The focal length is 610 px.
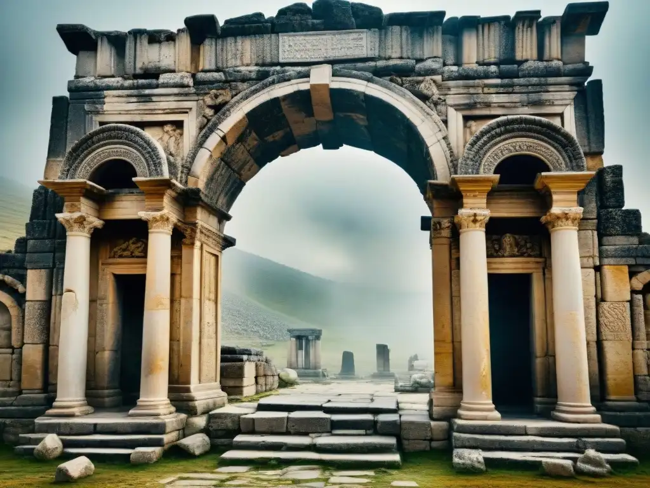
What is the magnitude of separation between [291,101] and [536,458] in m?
7.74

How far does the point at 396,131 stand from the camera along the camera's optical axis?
1262 cm

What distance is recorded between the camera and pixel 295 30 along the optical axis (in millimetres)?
12172

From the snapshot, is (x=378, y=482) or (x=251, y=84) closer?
(x=378, y=482)

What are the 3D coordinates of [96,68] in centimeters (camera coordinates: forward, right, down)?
(1242, -462, -353)

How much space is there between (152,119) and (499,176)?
6.71 meters

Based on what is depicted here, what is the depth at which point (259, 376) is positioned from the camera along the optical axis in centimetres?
1595

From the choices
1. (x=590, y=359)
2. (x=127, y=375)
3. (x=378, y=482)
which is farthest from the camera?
(x=127, y=375)

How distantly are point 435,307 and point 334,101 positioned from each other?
4.57 metres

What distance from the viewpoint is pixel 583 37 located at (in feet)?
37.9

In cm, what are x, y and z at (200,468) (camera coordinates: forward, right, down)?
(927, -188, 338)

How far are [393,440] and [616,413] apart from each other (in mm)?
3772

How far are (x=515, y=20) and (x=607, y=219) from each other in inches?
161

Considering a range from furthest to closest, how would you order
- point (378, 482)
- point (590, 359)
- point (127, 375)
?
point (127, 375) → point (590, 359) → point (378, 482)

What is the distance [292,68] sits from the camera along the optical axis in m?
12.1

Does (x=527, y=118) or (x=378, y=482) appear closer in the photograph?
(x=378, y=482)

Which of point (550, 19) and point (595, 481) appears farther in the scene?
point (550, 19)

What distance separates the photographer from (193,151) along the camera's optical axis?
1188cm

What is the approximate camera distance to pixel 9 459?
390 inches

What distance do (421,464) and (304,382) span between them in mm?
13703

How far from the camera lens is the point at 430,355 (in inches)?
2854

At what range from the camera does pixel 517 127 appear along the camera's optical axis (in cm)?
1077

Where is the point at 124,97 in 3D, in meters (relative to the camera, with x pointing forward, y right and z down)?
(12.16, -3.97, -2.89)
